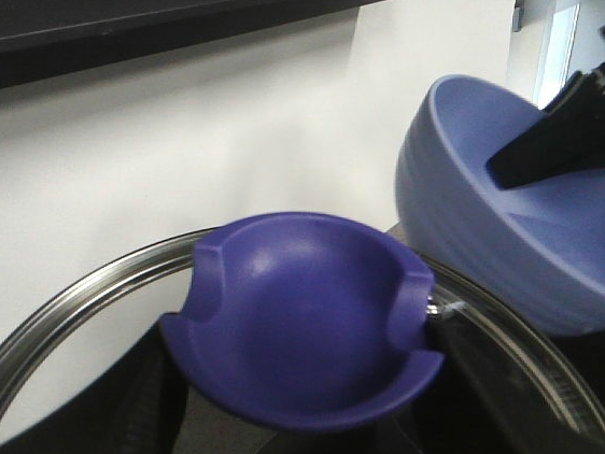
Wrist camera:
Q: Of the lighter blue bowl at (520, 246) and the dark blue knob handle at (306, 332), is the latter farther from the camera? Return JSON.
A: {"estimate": false}
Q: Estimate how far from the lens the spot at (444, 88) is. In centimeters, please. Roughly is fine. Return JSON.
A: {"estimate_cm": 30}
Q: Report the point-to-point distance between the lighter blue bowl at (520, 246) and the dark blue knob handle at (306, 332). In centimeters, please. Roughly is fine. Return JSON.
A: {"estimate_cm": 14}
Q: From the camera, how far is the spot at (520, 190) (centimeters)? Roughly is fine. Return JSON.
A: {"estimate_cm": 33}
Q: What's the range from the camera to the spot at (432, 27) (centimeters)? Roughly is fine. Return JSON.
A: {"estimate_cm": 62}
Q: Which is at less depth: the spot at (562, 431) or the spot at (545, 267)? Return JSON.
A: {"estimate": "spot at (562, 431)"}
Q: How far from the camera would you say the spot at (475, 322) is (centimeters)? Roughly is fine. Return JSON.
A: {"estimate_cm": 17}
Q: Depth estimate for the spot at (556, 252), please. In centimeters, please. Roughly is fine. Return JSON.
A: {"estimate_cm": 31}
